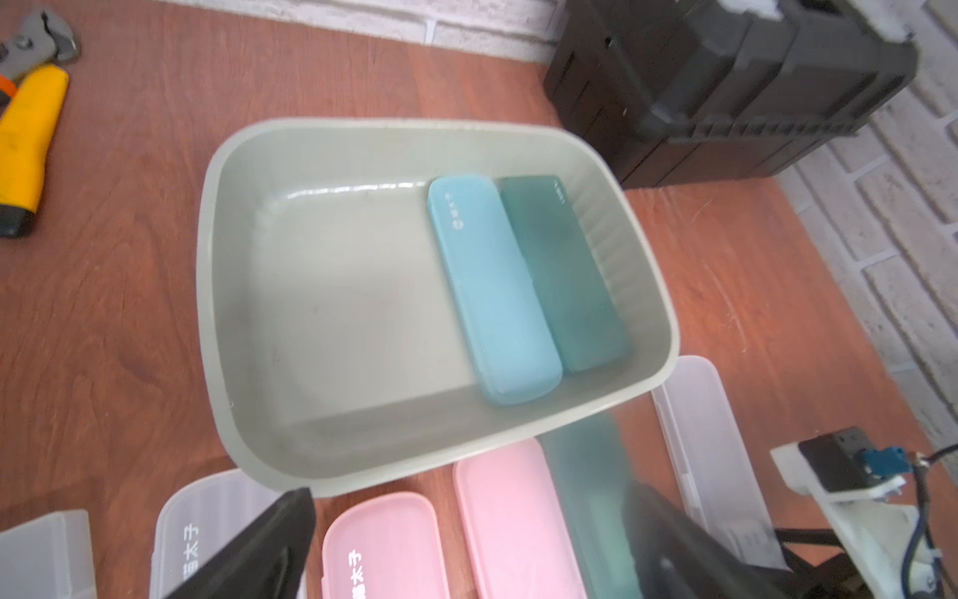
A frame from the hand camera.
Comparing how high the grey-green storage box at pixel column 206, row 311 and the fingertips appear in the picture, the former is higher.
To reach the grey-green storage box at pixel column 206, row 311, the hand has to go left.
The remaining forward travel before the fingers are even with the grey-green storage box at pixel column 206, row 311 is 11.1 centimetres.
